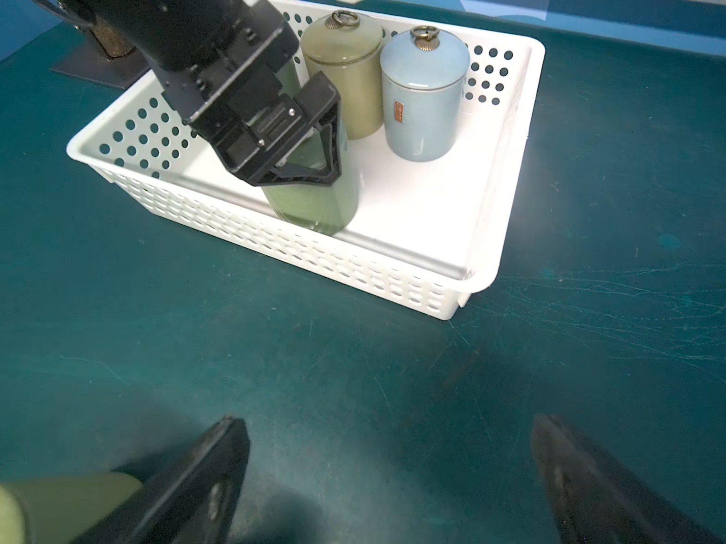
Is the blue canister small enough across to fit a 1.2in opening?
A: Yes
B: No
B
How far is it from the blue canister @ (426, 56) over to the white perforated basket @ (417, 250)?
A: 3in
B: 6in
B
